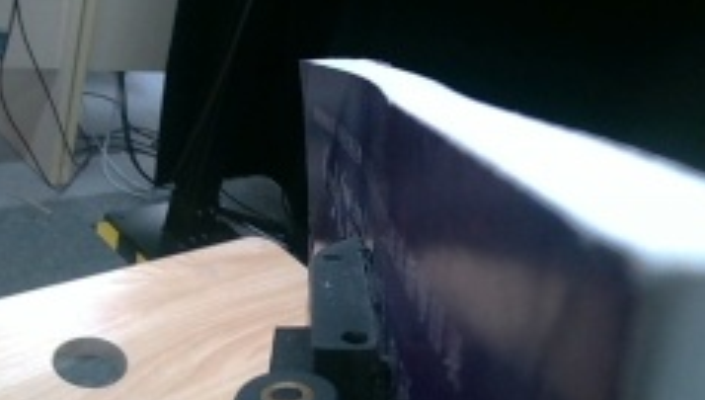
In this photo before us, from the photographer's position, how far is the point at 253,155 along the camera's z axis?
5.453ft

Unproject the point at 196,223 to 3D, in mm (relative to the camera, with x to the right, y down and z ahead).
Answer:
(-403, 62, 1647)

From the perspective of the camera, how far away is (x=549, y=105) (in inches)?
47.42

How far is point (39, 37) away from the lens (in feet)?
4.814

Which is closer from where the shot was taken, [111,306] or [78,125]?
[111,306]

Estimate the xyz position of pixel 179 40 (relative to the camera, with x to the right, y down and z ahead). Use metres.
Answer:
(-0.384, -0.351, 1.439)

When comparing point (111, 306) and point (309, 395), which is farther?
point (111, 306)

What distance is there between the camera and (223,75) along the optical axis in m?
1.467

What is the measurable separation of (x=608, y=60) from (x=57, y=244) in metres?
1.237

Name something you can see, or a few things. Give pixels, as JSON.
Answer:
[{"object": "dark glossy magazine", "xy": [499, 348]}]

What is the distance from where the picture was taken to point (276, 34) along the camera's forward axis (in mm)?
1504

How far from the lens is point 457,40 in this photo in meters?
1.331

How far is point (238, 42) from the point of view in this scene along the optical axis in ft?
4.723

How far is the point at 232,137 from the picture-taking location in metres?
1.580

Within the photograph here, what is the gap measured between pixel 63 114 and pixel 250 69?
50.7 centimetres

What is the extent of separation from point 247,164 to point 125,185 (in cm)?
42.7

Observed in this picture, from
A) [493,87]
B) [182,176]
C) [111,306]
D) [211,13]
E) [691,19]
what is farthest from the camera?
[182,176]

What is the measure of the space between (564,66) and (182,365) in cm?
94.1
